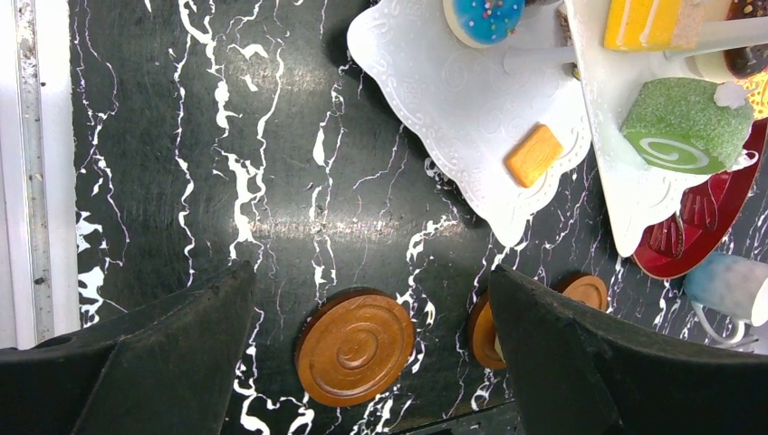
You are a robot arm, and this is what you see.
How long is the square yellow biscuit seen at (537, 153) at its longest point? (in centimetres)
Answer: 5.7 cm
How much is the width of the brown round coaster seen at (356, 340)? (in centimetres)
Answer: 10.7 cm
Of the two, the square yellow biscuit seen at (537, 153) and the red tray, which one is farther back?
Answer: the red tray
